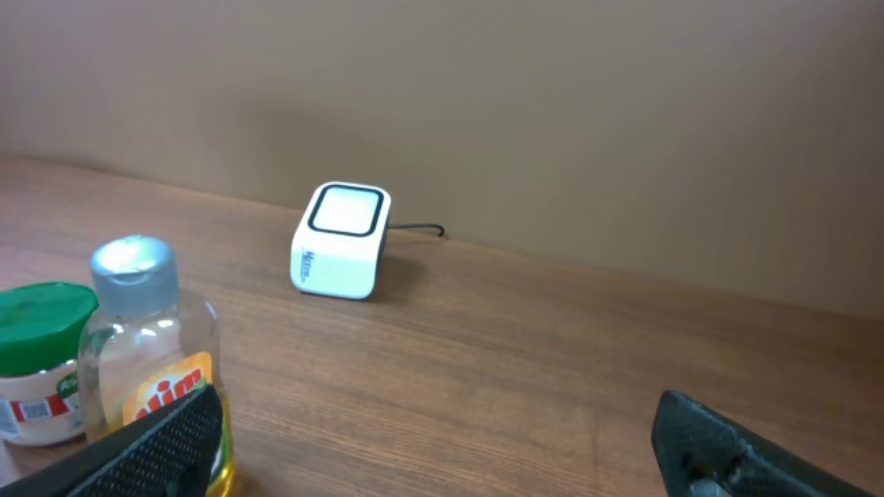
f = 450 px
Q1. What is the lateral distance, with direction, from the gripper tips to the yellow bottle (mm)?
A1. 128 mm left.

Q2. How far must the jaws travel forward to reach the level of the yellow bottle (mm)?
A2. 89 mm.

